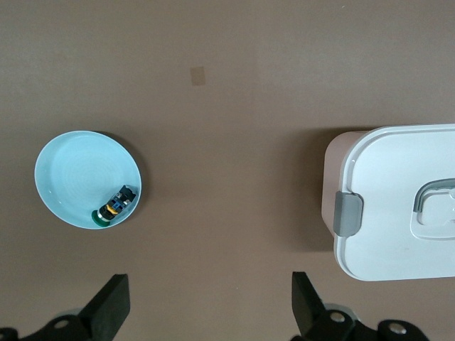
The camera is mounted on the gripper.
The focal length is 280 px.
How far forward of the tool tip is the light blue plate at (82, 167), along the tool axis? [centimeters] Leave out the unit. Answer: 34.2
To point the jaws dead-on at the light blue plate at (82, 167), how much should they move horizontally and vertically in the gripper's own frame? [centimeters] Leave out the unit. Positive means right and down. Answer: (-26.0, -4.4)
